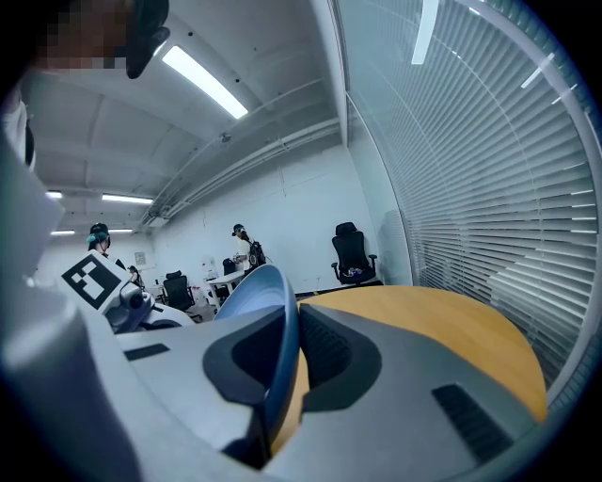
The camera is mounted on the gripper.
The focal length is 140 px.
Relative to the camera, is the spot at pixel [351, 298] farther off than the spot at pixel [195, 246]? (yes/no)
no

What distance is the spot at pixel [375, 136] from the camera at?
about 0.93 m

Range to the spot at pixel [367, 239]?
about 2.31 m

The spot at pixel [240, 187] or the spot at pixel [378, 160]: which one is nearer the camera?
the spot at pixel [378, 160]

Let me know the depth of the spot at pixel [268, 215].
about 2.95 m

